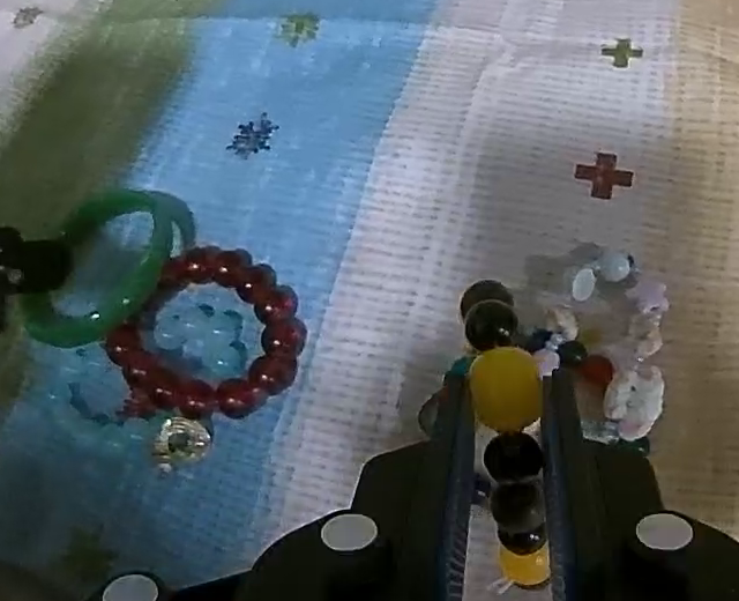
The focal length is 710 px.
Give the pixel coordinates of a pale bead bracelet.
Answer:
[636, 342]

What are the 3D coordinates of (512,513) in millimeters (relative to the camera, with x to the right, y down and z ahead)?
(24, 39, 122)

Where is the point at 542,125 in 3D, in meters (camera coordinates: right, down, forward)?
(0.064, -0.066, 0.256)

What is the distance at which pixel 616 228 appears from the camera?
23.1 centimetres

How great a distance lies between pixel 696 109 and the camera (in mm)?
242

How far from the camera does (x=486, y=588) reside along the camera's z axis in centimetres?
19.3

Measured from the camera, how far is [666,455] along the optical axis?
19.7 centimetres

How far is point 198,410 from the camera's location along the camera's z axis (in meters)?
0.237

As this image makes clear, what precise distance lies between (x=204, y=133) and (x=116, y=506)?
15.7 centimetres

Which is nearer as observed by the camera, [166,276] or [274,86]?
[166,276]

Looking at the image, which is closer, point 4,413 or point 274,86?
point 4,413

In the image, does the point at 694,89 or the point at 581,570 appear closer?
the point at 581,570

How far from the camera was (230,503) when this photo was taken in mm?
227

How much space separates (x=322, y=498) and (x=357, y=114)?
0.149 metres

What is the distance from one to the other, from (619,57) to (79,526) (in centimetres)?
27.4

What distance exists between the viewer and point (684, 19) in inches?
10.32

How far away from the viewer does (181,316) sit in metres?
0.260

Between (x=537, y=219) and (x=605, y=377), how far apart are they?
62mm
